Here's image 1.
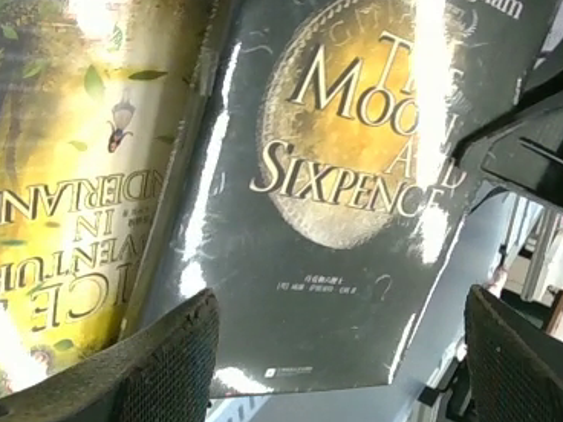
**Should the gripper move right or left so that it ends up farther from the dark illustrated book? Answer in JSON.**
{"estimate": "left"}

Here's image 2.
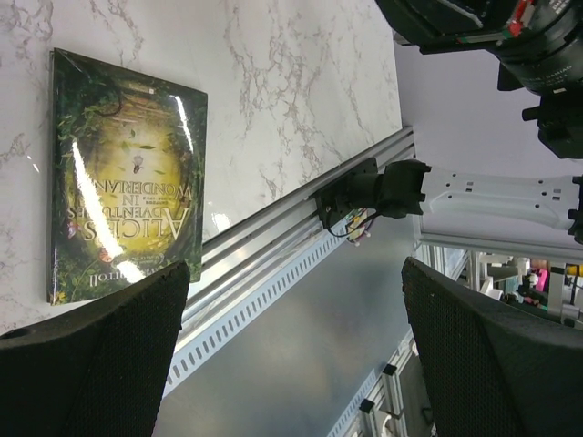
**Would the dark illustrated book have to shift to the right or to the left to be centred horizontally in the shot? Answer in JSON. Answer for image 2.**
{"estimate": "right"}

